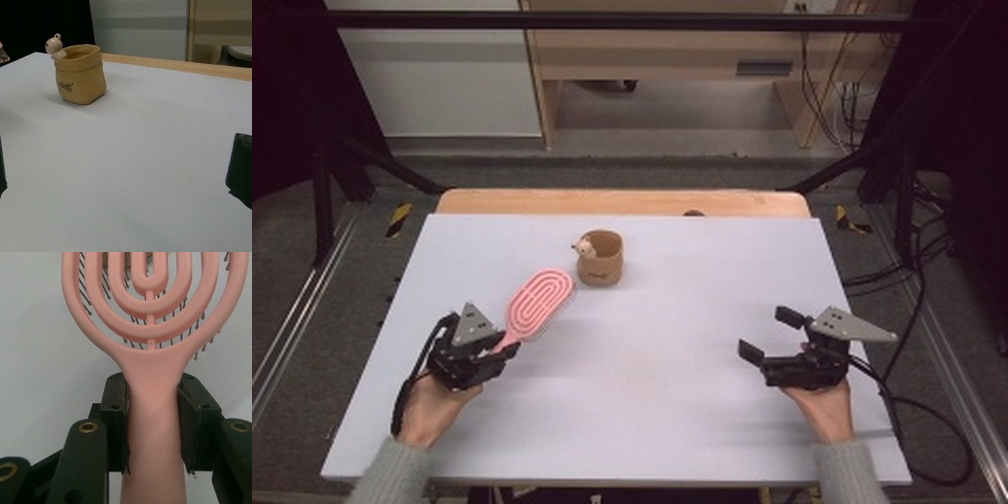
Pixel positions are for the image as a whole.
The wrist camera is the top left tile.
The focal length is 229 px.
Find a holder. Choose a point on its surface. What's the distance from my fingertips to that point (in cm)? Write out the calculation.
Where the fingertips would meet: pixel (112, 139), depth ≈ 11.2 cm
Holder: pixel (80, 73), depth ≈ 33.9 cm
Forward = object depth − fingertip depth = 33.9 − 11.2 = 22.7 cm
Right of the fingertips ≈ -2.9 cm
Down from the fingertips ≈ -8.3 cm
Straight-line distance = √(forward² + right² + down²) = √(22.7² + (-2.9)² + (-8.3)²) = 24.3 cm
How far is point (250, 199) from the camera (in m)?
0.08
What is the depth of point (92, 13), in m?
1.72
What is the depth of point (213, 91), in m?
0.33
